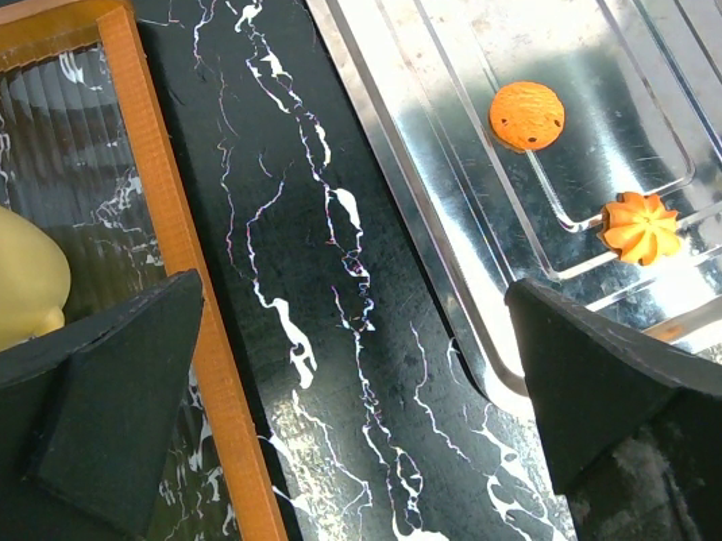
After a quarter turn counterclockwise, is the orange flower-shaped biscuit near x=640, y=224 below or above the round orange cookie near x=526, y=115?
Above
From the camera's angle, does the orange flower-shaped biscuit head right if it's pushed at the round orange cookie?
No
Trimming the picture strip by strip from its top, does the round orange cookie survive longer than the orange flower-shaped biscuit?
No
